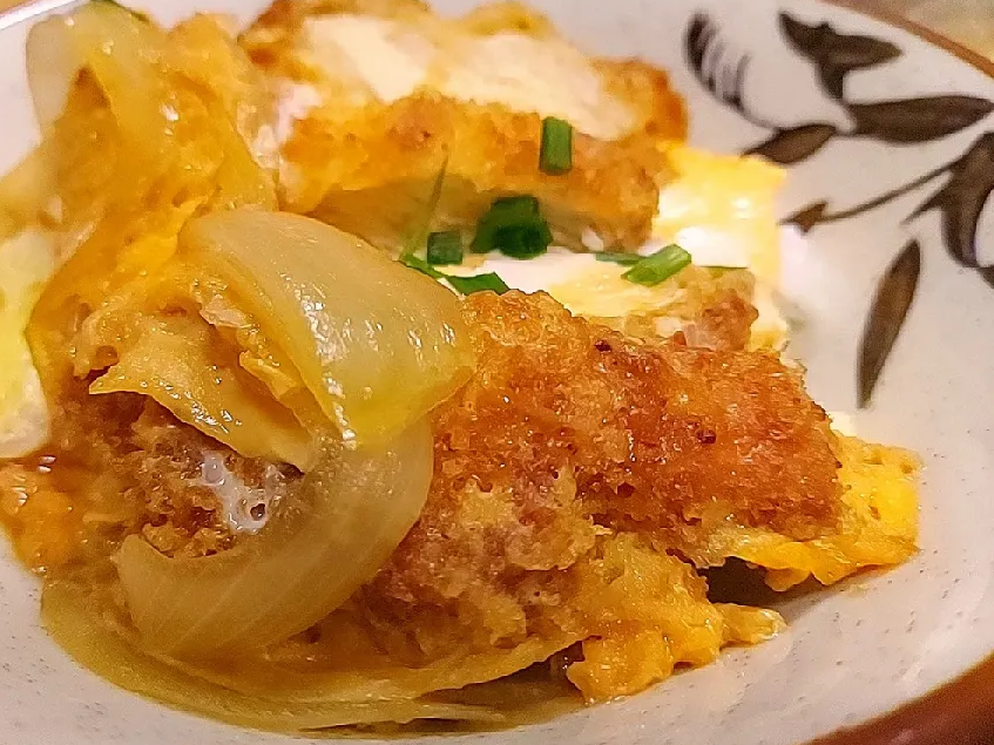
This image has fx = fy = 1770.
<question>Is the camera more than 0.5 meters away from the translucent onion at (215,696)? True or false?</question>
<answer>False.</answer>
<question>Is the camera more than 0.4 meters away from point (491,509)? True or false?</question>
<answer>False.</answer>
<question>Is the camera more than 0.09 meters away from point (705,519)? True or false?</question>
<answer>True.</answer>
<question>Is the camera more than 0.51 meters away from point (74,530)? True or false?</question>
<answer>False.</answer>
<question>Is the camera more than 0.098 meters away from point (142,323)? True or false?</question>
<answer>True.</answer>
